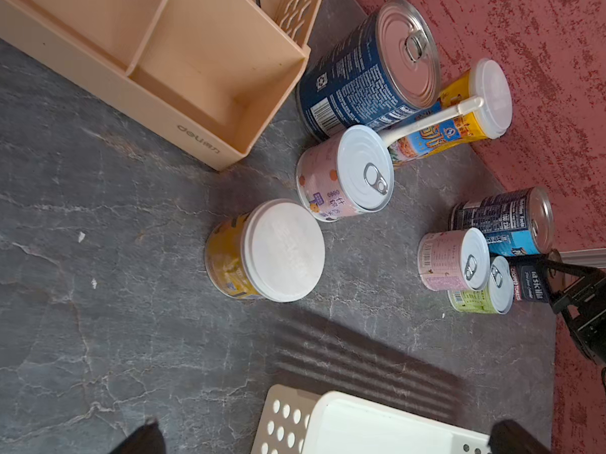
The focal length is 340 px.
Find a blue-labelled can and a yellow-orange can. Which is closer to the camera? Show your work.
Blue-labelled can: pixel (372, 82), depth ≈ 27.9 cm
Yellow-orange can: pixel (265, 247), depth ≈ 22.0 cm
Compare the depths: 22.0 < 27.9
Closer: yellow-orange can
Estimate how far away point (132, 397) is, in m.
0.228
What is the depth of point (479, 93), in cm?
29.5
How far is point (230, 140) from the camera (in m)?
0.278
